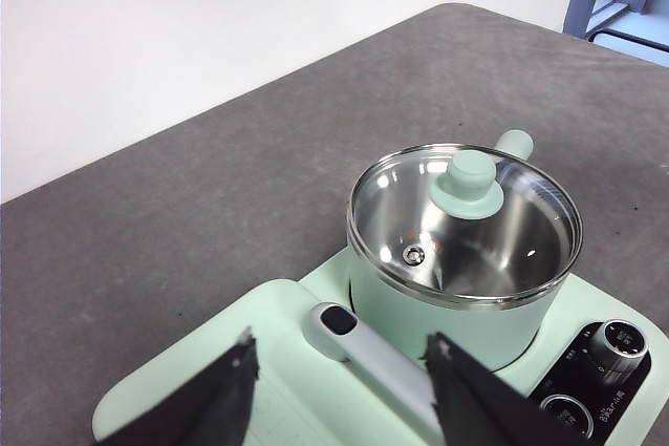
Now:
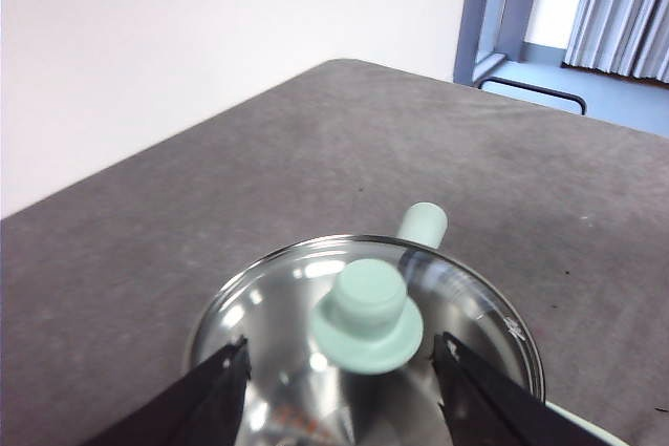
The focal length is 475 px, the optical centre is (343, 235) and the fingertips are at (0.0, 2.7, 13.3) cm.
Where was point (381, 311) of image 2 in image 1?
[478, 179]
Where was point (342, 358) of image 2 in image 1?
[448, 208]
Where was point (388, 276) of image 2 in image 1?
[485, 159]
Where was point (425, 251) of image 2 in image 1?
[511, 159]
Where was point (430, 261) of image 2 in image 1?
[515, 170]
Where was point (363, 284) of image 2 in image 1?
[468, 162]
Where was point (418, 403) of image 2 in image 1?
[485, 269]
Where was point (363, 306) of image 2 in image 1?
[466, 175]
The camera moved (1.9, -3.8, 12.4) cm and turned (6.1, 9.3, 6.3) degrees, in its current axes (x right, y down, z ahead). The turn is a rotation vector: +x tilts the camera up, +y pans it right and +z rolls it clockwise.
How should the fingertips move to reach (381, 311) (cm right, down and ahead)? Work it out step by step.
In image 1: (478, 179)
Lens distortion: small
Without the rotation = (478, 179) rotated by (-6.1, -9.3, -6.3) degrees = (393, 221)
Disparity in y = 221 - 311 = -90 px
Pixels from centre = 221 - 235 = -14 px
Depth = (focal length × move down - pixels from centre × move ahead) / disparity = (475 × (-3.8) - (-14) × 12.4) / (-90) = (-1805 - (-173.6)) / (-90) = -1631.4 / (-90) = 18.1 cm
Right of the camera = (x - centre x) × depth / focal length = (381 - 343) × 18.1 / 475 = 1.4 cm
Down from the camera = (y - centre y) × depth / focal length = (311 - 235) × 18.1 / 475 = 2.9 cm
From the fingertips = (right, down, depth) - fingertips = (1.4, 2.9, 18.1) - (0.0, 2.7, 13.3) = (1.4, 0.2, 4.8) cm
Is that point where the fingertips would close? no
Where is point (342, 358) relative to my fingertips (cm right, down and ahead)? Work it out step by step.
In image 1: (448, 208)
Lens distortion: small
Without the rotation = (448, 208) rotated by (-6.1, -9.3, -6.3) degrees = (369, 252)
Disparity in y = 252 - 358 = -106 px
Pixels from centre = 252 - 235 = 17 px
Depth = (focal length × move down - pixels from centre × move ahead) / disparity = (475 × (-3.8) - 17 × 12.4) / (-106) = (-1805 - 210.8) / (-106) = -2015.8 / (-106) = 19.0 cm
Right of the camera = (x - centre x) × depth / focal length = (342 - 343) × 19.0 / 475 = 0.0 cm
Down from the camera = (y - centre y) × depth / focal length = (358 - 235) × 19.0 / 475 = 4.9 cm
From the fingertips = (right, down, depth) - fingertips = (0.0, 4.9, 19.0) - (0.0, 2.7, 13.3) = (0.0, 2.2, 5.7) cm
Is that point where the fingertips would close? no
